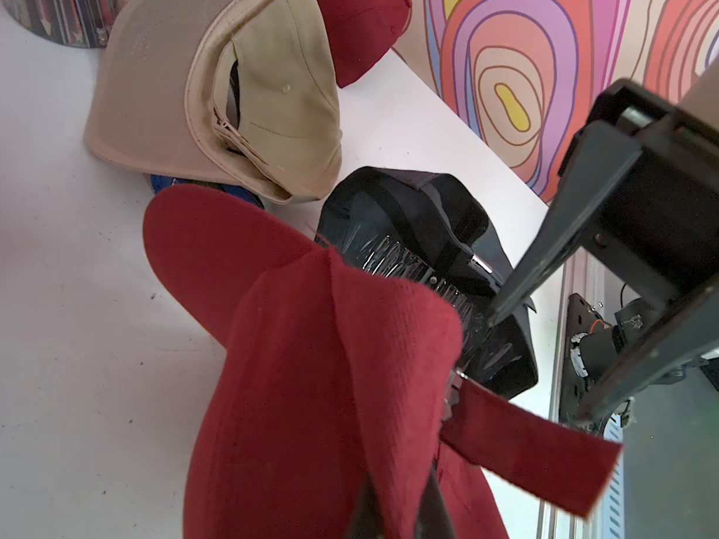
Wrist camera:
Seen from the wrist camera, the beige cap near (222,93) is offset from the fingertips by 147 mm left.
The fingertips would come level with the beige cap near (222,93) after a forward move of 288 mm.
The gripper, to aim squarely at the beige cap near (222,93), must move in the image up.
